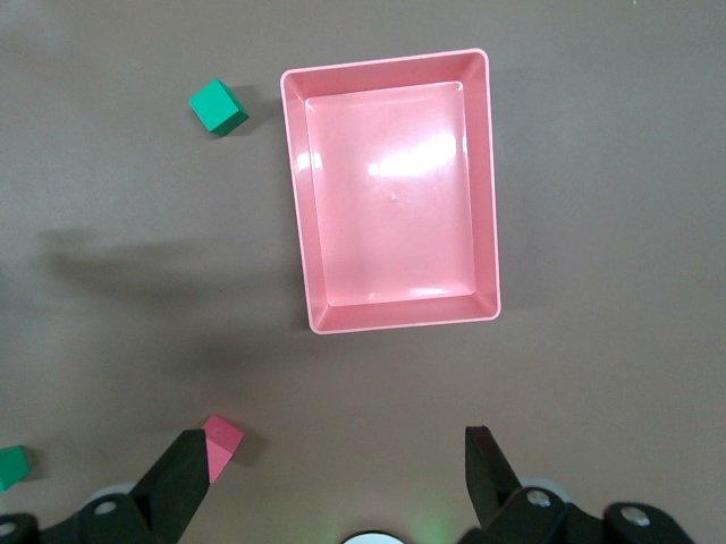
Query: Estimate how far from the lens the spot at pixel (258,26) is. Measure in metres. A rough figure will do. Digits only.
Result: 0.59
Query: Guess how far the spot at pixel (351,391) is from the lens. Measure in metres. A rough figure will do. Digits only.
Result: 0.68
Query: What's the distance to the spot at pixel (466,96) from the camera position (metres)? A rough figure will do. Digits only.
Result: 0.58
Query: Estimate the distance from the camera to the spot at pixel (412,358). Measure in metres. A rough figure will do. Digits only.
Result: 0.67
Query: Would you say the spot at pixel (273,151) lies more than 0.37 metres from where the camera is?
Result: Yes.
